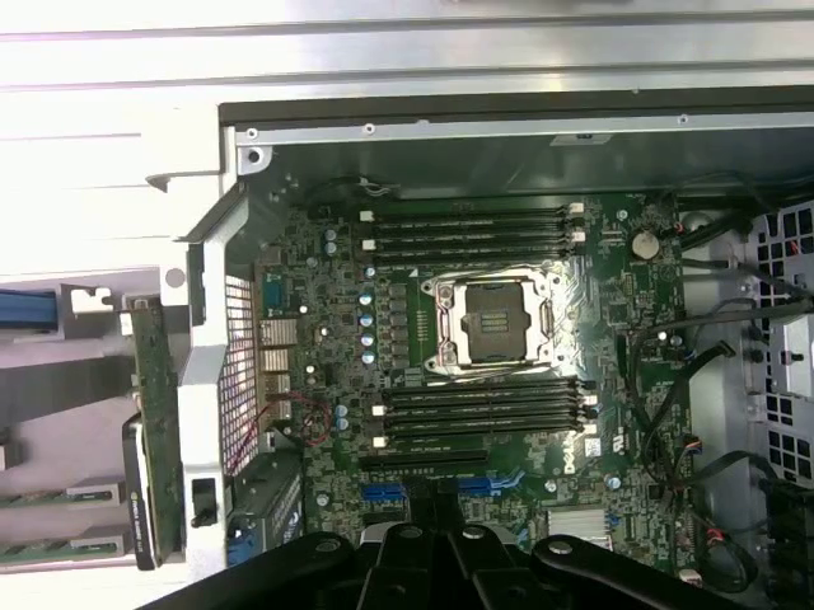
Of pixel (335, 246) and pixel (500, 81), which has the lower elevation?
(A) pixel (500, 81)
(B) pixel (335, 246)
A
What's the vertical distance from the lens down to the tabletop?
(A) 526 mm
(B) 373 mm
B
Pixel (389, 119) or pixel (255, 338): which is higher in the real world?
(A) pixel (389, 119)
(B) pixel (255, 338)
A
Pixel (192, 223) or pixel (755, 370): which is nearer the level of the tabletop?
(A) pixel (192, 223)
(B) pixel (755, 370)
B
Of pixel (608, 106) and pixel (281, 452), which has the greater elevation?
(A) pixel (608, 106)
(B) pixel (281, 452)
A
